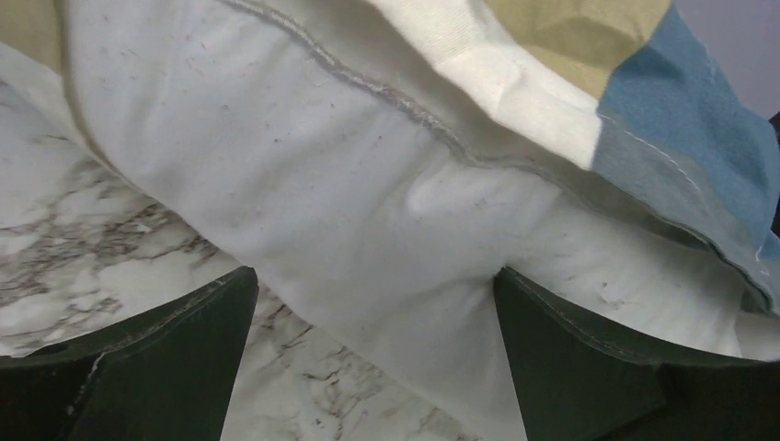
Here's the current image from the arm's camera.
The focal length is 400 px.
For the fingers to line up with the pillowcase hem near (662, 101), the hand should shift 89 millimetres to the right.
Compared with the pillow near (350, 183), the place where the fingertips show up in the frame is lower.
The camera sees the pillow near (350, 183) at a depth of 131 millimetres.
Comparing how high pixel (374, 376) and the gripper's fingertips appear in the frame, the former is lower.
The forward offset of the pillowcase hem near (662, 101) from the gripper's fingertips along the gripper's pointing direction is 23 millimetres.
